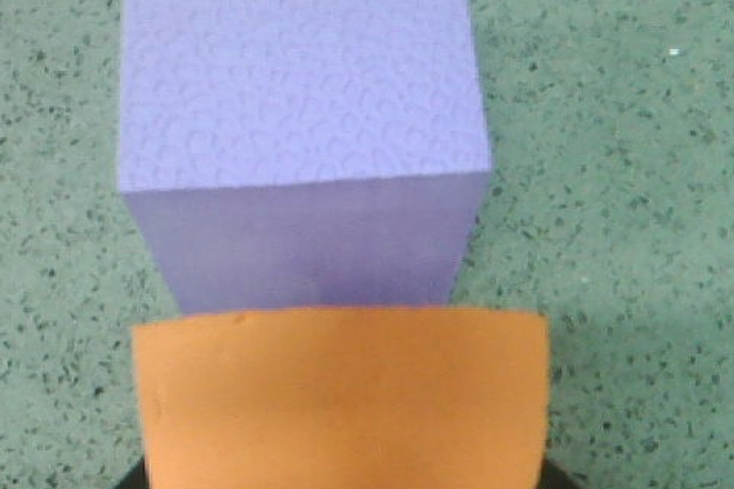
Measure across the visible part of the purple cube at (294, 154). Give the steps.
True size ≈ 6.0 cm
Edge pixels: (119, 154), (490, 154)
Size in pixels = 490 − 119 = 371 px
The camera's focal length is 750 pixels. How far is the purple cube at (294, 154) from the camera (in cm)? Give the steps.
Distance from the camera = focal length × true size ÷ size in pixels = 750 × 6.0 ÷ 371 = 12.1 cm
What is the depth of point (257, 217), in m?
0.129
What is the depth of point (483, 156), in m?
0.121
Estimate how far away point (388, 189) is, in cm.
12.3
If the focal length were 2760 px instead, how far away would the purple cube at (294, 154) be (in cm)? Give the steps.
Distance from the camera = focal length × true size ÷ size in pixels = 2760 × 6.0 ÷ 371 = 44.6 cm
